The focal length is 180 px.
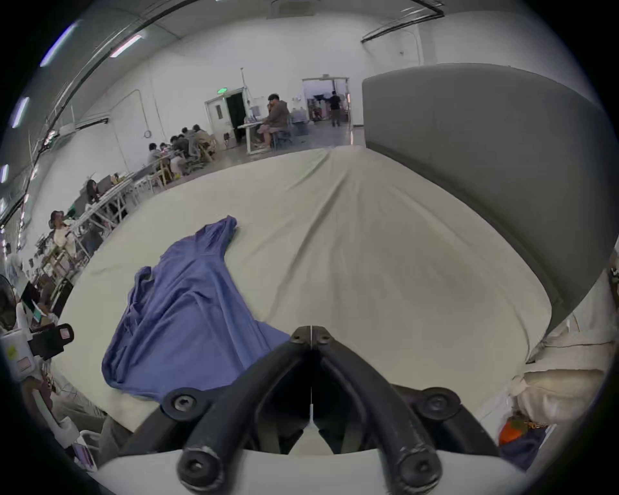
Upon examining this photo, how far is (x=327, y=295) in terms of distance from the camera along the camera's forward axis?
0.314 metres

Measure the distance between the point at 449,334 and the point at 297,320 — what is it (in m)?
0.255

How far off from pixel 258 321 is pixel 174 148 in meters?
5.098

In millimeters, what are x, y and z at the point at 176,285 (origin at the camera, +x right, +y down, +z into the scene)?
(-307, 87, 347)

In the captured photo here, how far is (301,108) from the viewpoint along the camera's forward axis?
522.9 cm

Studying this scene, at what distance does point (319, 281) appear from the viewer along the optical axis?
33.9cm

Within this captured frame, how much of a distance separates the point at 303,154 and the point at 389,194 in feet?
2.528

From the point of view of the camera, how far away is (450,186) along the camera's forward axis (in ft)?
1.749

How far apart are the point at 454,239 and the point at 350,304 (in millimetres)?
323

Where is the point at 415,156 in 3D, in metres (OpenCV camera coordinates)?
(0.487, -0.421, 0.685)

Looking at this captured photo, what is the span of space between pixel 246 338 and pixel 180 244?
384 millimetres

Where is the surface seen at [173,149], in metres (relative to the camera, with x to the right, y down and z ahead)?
(-3.378, -2.438, 3.309)

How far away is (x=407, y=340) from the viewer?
0.758 feet

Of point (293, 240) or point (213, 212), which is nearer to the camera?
point (293, 240)

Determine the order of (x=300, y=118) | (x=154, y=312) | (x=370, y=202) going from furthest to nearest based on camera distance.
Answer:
(x=300, y=118), (x=370, y=202), (x=154, y=312)

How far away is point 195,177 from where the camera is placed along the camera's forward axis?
10.943 ft

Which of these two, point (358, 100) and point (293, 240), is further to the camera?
point (358, 100)

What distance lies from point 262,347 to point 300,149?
4.111 m

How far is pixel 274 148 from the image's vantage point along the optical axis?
12.587ft

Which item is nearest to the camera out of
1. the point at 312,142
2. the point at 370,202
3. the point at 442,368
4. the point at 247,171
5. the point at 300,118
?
the point at 442,368

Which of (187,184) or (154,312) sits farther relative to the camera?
(187,184)

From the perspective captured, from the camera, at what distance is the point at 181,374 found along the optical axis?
0.212m

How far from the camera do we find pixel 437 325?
0.235 meters
